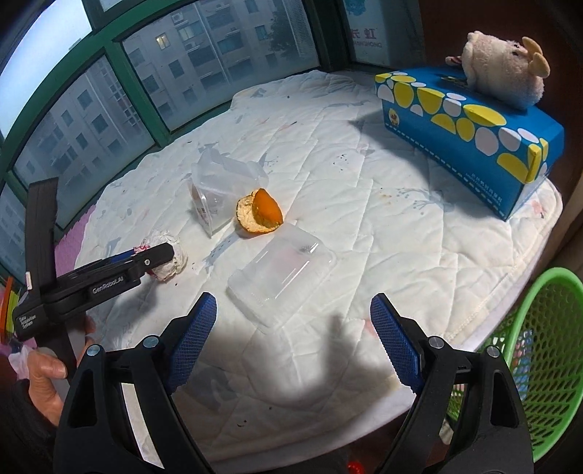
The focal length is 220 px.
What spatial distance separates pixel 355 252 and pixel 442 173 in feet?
0.465

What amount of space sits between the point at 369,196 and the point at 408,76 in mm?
175

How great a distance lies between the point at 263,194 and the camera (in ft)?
0.735

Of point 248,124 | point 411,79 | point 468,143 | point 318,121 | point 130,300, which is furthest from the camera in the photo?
point 248,124

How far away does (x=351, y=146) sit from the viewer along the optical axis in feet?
0.909

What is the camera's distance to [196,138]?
0.485 meters

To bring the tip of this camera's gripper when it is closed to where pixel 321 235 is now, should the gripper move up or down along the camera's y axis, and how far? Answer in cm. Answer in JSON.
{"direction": "up", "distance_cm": 3.7}

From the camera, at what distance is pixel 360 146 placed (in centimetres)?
27.1

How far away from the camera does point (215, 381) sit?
0.144 m

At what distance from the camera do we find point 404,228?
181 millimetres

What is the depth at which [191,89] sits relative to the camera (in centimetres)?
51.7

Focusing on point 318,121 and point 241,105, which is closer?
point 318,121

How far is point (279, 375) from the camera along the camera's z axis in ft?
0.448

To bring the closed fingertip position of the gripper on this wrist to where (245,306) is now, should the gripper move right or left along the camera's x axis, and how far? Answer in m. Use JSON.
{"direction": "left", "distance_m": 0.042}

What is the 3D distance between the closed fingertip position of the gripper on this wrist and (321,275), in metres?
0.055

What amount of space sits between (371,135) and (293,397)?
31.6cm

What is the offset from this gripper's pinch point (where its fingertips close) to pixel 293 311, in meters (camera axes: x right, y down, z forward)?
(-0.001, 0.022, 0.038)

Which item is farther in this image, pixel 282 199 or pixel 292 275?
pixel 282 199

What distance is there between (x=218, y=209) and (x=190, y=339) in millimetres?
164

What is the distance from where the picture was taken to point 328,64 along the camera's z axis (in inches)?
23.29

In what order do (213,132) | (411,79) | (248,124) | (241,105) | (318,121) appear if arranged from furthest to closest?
(241,105), (213,132), (248,124), (318,121), (411,79)

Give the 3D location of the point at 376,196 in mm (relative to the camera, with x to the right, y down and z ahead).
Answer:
(83, -39, 213)

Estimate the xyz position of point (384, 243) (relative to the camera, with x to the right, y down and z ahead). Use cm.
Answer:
(7.8, 0.6, 17.9)

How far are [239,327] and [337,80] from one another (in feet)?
1.906

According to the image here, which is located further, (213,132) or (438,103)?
(213,132)

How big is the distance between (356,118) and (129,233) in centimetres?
43.4

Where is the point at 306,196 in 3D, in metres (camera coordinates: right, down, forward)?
(0.015, -0.042, 0.242)
